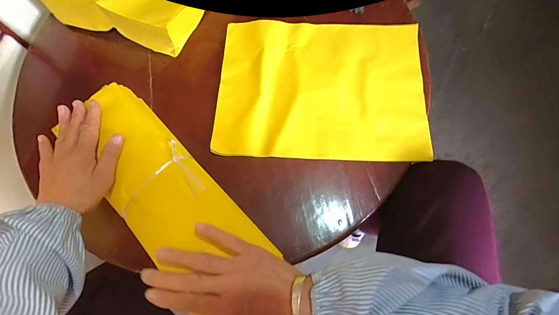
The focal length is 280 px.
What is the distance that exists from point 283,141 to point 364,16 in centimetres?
31.7

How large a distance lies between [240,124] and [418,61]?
334mm

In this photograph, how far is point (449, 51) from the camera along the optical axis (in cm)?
109.8

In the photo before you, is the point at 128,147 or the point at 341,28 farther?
the point at 341,28

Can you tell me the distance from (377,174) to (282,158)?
0.502 ft

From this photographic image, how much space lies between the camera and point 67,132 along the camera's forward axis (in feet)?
1.27

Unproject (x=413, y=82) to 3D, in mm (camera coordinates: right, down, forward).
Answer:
(230, -128, 482)

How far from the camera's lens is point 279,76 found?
492mm

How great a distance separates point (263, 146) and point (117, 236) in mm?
258

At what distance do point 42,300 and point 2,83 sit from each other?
518 millimetres

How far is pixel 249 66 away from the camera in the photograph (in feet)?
1.65

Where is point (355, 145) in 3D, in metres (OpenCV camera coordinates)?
(0.123, -0.019, 0.454)

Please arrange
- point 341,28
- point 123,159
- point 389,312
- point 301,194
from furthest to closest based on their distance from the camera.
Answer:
point 341,28, point 301,194, point 123,159, point 389,312

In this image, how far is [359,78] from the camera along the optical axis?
491 millimetres

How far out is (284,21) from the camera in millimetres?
548

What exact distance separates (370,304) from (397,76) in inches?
15.03

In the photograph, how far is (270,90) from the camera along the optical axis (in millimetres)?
483

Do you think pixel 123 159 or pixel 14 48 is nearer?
pixel 123 159

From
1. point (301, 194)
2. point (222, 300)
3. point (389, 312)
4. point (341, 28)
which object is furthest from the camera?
point (341, 28)

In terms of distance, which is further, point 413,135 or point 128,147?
point 413,135

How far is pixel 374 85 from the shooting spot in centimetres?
48.4

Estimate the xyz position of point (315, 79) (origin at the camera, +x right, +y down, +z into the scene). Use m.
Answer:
(0.063, -0.136, 0.487)

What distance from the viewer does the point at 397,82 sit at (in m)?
0.48
